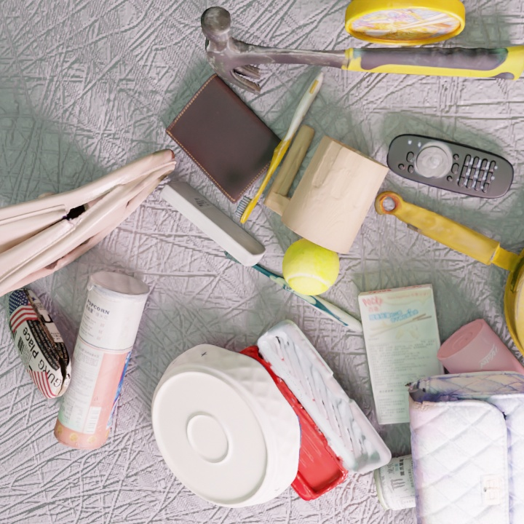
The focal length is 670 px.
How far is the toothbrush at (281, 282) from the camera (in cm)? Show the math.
Edge pixels: (225, 252), (361, 331)
Real size across the view ≈ 18.6 cm
Size in the image = sqrt((361 - 225)^2 + (331 - 252)^2) = 157 px
Distance = focal length * real size / size in the image = 670 * 18.6 / 157 = 79.4 cm
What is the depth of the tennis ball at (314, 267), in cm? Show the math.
Edge pixels: (307, 240), (308, 295)
Real size across the view ≈ 6.2 cm
Size in the image = sqrt((308 - 307)^2 + (295 - 240)^2) = 55 px
Distance = focal length * real size / size in the image = 670 * 6.2 / 55 = 75.5 cm
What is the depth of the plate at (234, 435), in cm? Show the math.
Edge pixels: (221, 347), (222, 507)
Real size across the view ≈ 18.9 cm
Size in the image = sqrt((222 - 221)^2 + (507 - 347)^2) = 160 px
Distance = focal length * real size / size in the image = 670 * 18.9 / 160 = 79.1 cm
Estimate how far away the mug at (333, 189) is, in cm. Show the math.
Edge pixels: (347, 146), (301, 237)
Real size across the view ≈ 11.4 cm
Size in the image = sqrt((347 - 301)^2 + (237 - 146)^2) = 102 px
Distance = focal length * real size / size in the image = 670 * 11.4 / 102 = 74.9 cm
